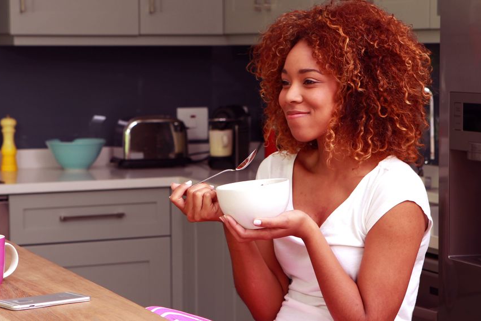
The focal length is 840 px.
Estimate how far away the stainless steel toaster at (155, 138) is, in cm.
353.5
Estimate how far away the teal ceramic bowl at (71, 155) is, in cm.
344.5
